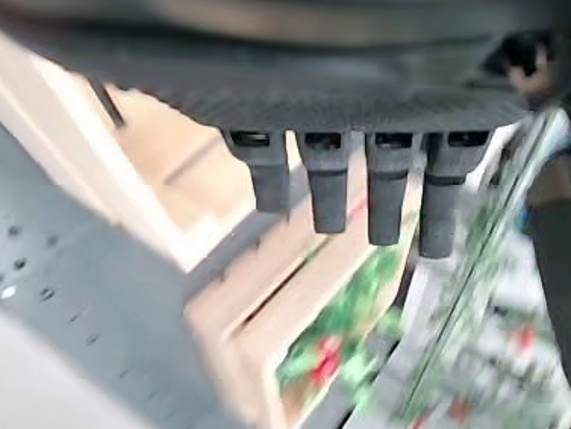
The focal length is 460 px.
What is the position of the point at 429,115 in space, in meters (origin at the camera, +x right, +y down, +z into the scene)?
(0.024, -0.016, 0.075)

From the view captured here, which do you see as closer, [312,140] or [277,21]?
[277,21]

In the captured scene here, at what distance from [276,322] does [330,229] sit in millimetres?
408

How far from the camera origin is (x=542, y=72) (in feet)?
0.19

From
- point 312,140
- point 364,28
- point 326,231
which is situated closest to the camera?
point 364,28

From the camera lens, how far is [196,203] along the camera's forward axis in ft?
1.08

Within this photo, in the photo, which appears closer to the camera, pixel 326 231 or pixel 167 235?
pixel 326 231

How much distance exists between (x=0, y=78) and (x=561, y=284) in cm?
26.8

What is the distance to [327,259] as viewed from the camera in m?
0.62

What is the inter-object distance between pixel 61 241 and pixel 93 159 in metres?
0.18

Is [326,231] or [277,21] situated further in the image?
[326,231]

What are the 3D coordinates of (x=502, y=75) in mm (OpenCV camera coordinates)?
(29, -19, 61)

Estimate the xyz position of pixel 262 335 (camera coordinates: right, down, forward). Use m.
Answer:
(-0.026, 0.142, 0.539)

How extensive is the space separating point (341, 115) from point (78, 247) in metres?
0.38

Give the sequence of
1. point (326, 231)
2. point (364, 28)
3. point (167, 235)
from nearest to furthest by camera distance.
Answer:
point (364, 28) → point (326, 231) → point (167, 235)

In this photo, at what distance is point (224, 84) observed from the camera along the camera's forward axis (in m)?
0.07

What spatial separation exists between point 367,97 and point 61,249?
379 millimetres

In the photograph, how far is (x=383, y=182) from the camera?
134 mm

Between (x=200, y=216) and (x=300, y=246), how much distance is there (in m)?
0.32

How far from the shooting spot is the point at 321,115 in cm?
7.9

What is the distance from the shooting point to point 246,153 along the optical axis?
4.95 inches

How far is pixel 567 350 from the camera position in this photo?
72 mm

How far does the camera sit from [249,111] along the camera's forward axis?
7.9 centimetres
